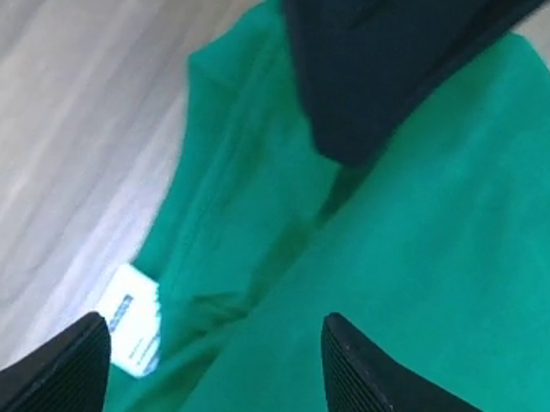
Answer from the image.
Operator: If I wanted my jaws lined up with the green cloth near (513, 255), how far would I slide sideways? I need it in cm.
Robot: 8.9 cm to the right.
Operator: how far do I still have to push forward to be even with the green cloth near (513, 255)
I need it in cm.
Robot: 3.8 cm.
